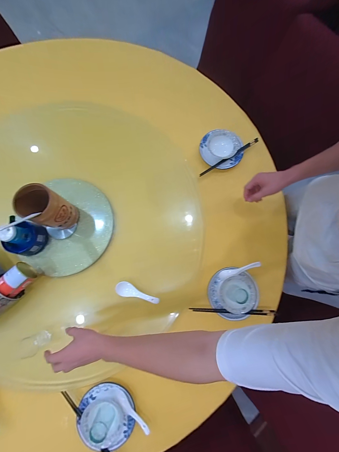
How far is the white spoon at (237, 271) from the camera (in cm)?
62.6
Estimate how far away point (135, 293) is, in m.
0.574
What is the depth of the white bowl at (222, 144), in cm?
71.7
